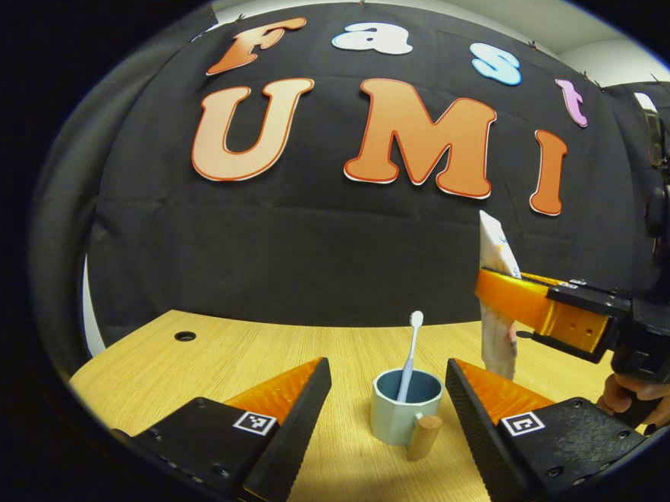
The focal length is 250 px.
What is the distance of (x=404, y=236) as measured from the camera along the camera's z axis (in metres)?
0.546

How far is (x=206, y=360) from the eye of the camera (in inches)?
15.40

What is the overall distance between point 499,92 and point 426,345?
0.824 m

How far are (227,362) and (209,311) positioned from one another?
0.837ft

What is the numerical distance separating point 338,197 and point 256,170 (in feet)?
0.676

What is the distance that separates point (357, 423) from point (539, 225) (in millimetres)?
737

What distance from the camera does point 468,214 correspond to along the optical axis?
20.89 inches

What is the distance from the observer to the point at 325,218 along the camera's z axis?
53.8 centimetres

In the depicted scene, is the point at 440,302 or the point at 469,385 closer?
the point at 469,385

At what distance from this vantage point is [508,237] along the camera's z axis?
0.544 meters

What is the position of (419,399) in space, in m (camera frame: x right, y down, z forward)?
(0.101, 0.227, 0.253)

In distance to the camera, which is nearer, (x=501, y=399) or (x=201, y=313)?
(x=501, y=399)

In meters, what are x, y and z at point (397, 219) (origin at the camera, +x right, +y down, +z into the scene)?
(0.142, -0.083, 0.536)

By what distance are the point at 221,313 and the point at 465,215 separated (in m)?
0.707

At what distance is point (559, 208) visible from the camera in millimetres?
512

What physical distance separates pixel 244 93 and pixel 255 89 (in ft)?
0.097

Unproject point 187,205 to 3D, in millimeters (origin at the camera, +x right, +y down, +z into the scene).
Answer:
(-386, -127, 530)

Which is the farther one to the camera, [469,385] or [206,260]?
[206,260]

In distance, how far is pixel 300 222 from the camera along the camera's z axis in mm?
540

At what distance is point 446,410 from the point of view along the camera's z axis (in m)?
0.262

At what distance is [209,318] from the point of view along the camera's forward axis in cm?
59.0
